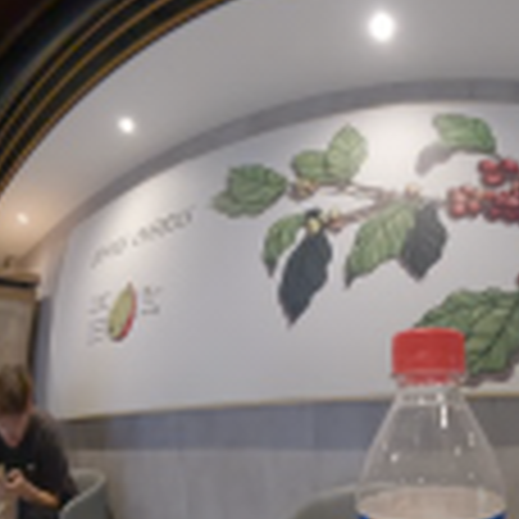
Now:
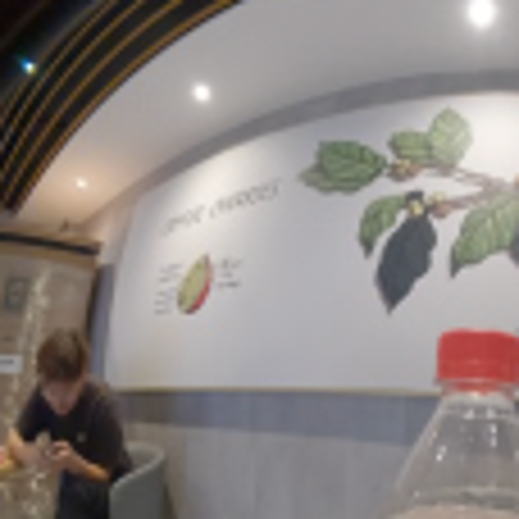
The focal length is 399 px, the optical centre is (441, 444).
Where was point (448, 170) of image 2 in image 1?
[343, 186]
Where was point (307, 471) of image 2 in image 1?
[231, 482]
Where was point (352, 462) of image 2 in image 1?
[270, 469]
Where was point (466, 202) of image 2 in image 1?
[359, 216]
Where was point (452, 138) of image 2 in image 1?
[349, 154]
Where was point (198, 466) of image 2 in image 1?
[135, 487]
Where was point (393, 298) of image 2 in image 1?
[294, 312]
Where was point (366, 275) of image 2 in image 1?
[270, 292]
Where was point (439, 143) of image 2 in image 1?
[337, 160]
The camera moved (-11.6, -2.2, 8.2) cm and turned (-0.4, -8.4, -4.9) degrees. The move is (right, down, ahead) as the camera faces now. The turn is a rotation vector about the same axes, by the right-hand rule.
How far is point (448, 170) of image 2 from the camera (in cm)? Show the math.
Same point in image 1: (343, 186)
Lens distortion: too large to triangulate
Depth ≈ 111.0 cm
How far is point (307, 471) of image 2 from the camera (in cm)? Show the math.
Same point in image 1: (231, 482)
Lens distortion: too large to triangulate
Depth ≈ 139.4 cm
